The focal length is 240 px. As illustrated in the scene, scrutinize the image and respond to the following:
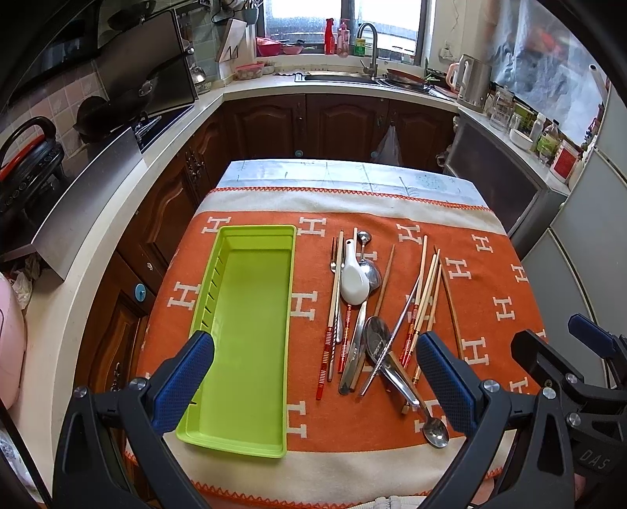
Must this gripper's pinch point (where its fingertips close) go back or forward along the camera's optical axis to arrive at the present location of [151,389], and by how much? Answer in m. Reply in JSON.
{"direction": "back", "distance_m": 0.068}

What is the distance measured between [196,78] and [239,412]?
4.063 feet

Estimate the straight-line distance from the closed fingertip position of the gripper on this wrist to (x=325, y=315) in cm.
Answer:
19.0

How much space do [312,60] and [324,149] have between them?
0.690 m

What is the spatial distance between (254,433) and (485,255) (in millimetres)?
488

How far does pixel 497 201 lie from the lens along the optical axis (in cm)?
72.7

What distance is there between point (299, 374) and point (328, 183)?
0.388 metres

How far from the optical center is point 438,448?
0.661 ft

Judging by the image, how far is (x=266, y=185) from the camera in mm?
493

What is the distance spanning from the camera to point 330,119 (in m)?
0.925

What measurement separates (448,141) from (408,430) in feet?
4.199

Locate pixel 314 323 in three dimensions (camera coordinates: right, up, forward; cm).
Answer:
(0.3, -7.6, 31.0)

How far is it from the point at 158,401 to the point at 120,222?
402 mm

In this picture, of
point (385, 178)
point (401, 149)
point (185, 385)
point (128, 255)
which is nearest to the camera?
point (185, 385)

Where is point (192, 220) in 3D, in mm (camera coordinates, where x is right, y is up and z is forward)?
(-241, 91, 438)

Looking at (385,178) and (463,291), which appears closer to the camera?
(463,291)

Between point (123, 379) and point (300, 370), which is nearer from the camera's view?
point (300, 370)

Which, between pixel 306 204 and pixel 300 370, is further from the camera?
pixel 306 204

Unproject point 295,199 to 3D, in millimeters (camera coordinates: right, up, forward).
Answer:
(-33, 130, 458)

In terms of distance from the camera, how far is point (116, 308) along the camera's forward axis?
1.075 feet

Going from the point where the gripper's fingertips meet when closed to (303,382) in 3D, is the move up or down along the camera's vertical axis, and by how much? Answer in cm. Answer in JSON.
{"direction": "down", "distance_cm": 10.4}

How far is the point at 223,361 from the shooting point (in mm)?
273

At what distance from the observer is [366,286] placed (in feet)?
1.052

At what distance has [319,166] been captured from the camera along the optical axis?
54.8 centimetres

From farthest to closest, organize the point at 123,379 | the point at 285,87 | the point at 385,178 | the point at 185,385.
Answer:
the point at 285,87
the point at 385,178
the point at 123,379
the point at 185,385

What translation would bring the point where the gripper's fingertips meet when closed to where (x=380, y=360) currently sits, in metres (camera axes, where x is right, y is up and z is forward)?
(0.083, -0.079, 0.138)

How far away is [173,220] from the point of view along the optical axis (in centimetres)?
55.5
